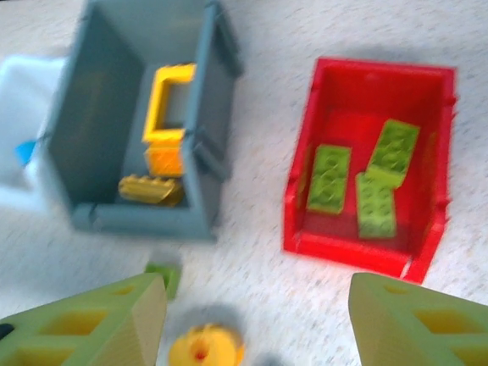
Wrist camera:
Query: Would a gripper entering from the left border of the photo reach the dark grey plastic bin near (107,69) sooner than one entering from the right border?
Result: yes
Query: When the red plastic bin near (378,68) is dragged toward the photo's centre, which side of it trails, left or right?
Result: right
